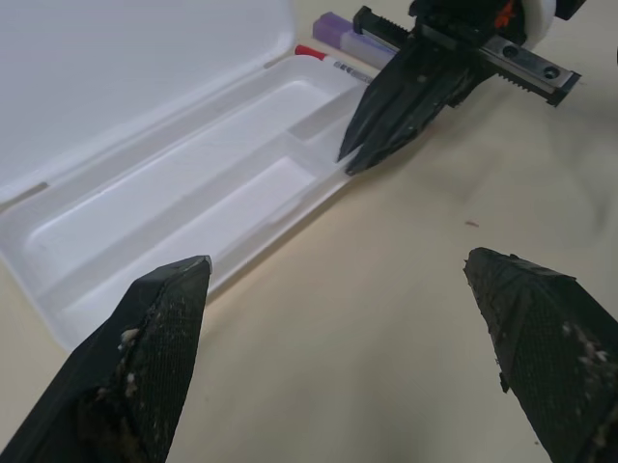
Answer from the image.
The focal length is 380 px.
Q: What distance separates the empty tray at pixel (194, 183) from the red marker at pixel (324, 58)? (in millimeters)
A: Approximately 152 millimeters.
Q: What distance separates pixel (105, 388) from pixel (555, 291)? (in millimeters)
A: Approximately 79 millimeters.
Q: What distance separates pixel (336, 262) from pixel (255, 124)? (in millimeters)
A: Approximately 118 millimeters.
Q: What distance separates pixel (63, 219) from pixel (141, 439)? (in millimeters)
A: Approximately 176 millimeters.
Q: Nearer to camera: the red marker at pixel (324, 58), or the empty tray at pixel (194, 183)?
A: The empty tray.
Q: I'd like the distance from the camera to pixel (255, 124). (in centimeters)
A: Approximately 25.0 centimeters.
